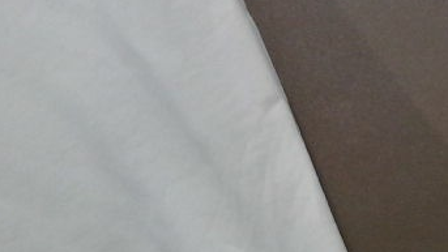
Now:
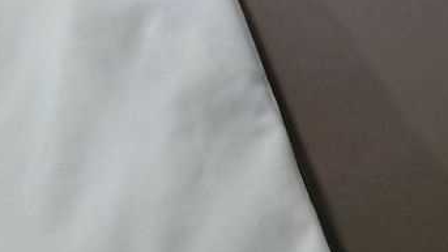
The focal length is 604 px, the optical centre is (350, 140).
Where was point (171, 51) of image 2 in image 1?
out of view
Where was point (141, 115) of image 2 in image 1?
out of view
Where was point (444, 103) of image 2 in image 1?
out of view
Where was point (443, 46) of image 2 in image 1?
out of view
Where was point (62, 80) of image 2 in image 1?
out of view
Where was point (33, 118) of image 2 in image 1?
out of view
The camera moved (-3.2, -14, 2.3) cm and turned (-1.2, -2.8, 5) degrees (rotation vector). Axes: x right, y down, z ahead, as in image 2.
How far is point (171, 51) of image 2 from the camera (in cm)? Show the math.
Same point in image 1: out of view, so can't triangulate
Depth ≈ 22.7 cm
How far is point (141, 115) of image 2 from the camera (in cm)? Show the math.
Same point in image 1: out of view, so can't triangulate
Depth ≈ 22.7 cm
